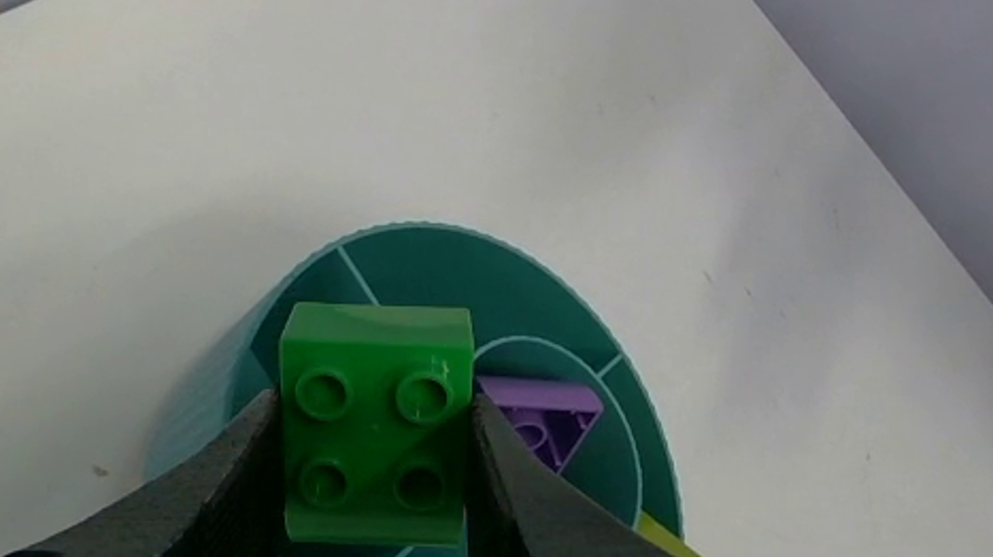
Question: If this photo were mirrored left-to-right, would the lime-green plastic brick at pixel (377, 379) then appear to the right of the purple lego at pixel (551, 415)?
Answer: yes

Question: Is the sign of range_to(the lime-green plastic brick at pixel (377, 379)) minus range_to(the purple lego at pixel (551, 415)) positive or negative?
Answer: negative

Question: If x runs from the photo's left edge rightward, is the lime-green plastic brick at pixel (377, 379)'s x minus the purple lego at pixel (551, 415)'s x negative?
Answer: yes

